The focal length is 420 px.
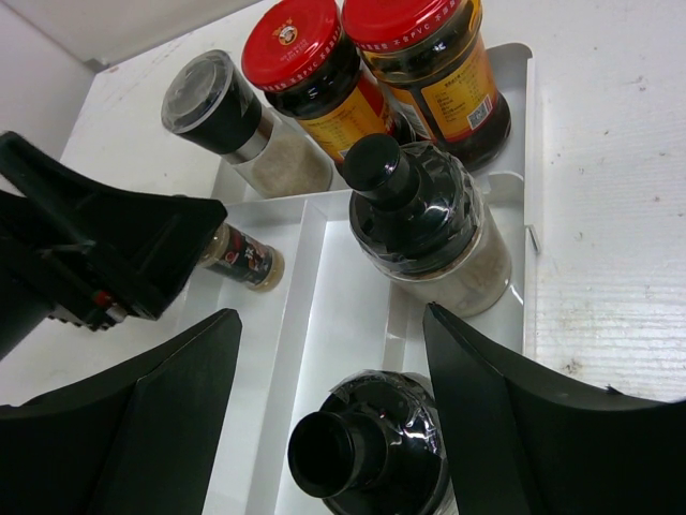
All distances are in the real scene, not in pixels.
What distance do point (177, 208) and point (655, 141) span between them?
286 mm

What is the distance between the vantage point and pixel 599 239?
9.80 inches

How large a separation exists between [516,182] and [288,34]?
15.7 centimetres

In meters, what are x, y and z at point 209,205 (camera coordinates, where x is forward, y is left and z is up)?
(0.253, 0.081, 0.034)

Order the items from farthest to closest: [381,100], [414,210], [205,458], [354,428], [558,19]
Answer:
[558,19] → [381,100] → [414,210] → [354,428] → [205,458]

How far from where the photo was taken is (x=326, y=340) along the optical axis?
0.31m

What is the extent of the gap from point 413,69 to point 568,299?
0.518 ft

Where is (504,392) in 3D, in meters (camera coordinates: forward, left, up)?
(0.076, -0.029, -0.024)

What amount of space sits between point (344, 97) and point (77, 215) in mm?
156

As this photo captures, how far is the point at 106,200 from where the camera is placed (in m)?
0.20

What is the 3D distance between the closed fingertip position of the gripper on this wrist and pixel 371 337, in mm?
151

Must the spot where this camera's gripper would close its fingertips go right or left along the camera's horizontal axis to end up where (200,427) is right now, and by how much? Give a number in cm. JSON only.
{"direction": "left", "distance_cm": 3.3}

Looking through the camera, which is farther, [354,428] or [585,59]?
[585,59]

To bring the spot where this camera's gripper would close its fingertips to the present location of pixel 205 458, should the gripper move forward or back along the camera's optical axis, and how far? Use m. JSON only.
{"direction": "back", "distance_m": 0.037}

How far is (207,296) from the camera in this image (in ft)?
1.21

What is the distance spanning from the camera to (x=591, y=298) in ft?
0.79

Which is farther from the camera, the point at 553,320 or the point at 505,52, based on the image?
the point at 505,52

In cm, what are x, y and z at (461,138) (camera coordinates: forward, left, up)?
(26.7, -7.4, 7.8)

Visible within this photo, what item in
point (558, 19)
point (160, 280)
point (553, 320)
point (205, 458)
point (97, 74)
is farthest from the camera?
point (97, 74)

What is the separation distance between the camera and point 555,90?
296 millimetres

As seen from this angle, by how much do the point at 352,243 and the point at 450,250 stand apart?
15.0 centimetres

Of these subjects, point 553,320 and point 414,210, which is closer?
point 414,210

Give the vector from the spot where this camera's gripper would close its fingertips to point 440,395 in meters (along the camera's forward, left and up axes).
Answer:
(-0.023, -0.034, -0.021)

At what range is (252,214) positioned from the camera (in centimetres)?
36.8

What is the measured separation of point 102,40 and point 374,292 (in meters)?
0.72

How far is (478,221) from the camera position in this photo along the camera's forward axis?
0.19 metres

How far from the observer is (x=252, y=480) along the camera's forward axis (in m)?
0.27
